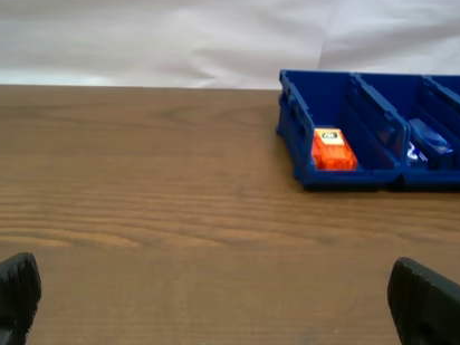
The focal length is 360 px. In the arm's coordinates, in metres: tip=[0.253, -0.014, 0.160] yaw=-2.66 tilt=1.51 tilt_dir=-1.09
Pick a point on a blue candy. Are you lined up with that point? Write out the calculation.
Blue candy: at (429, 144)
Where the gripper would land, going straight down: below the picture
Offset right in the picture ≈ 0.240 m
Offset up in the picture ≈ 0.307 m
Picture right, in the arm's axes = (cos(yaw), sin(yaw)) = (cos(-2.66), sin(-2.66)) = (-0.886, -0.463)
Picture up, in the arm's axes = (-sin(yaw), cos(yaw)) = (0.463, -0.886)
Move = offset right × picture right + offset up × picture up = 0.240 × (-0.886, -0.463) + 0.307 × (0.463, -0.886) = (-0.070, -0.383) m
Target = tip + move = (0.253, -0.014) + (-0.070, -0.383) = (0.183, -0.397) m
Length of the move = √((-0.070)² + (-0.383)²) = 0.389 m
Lined up (within 0.02 m)? 0.389 ≥ 0.02, so no
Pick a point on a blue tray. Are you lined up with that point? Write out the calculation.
Blue tray: at (305, 155)
Where the gripper would land, going straight down: below the picture
Offset right in the picture ≈ 0.094 m
Offset up in the picture ≈ 0.268 m
Picture right, in the arm's axes = (cos(yaw), sin(yaw)) = (cos(-2.66), sin(-2.66)) = (-0.886, -0.463)
Picture up, in the arm's axes = (-sin(yaw), cos(yaw)) = (0.463, -0.886)
Move = offset right × picture right + offset up × picture up = 0.094 × (-0.886, -0.463) + 0.268 × (0.463, -0.886) = (0.041, -0.281) m
Target = tip + move = (0.253, -0.014) + (0.041, -0.281) = (0.294, -0.295) m
Length of the move = √(0.041² + (-0.281)²) = 0.284 m
Lined up (within 0.02 m)? 0.284 ≥ 0.02, so no
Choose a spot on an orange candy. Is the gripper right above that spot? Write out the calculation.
Orange candy: at (332, 150)
Where the gripper would land, going straight down: below the picture
Offset right in the picture ≈ 0.126 m
Offset up in the picture ≈ 0.287 m
Picture right, in the arm's axes = (cos(yaw), sin(yaw)) = (cos(-2.66), sin(-2.66)) = (-0.886, -0.463)
Picture up, in the arm's axes = (-sin(yaw), cos(yaw)) = (0.463, -0.886)
Move = offset right × picture right + offset up × picture up = 0.126 × (-0.886, -0.463) + 0.287 × (0.463, -0.886) = (0.021, -0.313) m
Target = tip + move = (0.253, -0.014) + (0.021, -0.313) = (0.274, -0.327) m
Length of the move = √(0.021² + (-0.313)²) = 0.314 m
Lined up (within 0.02 m)? 0.314 ≥ 0.02, so no
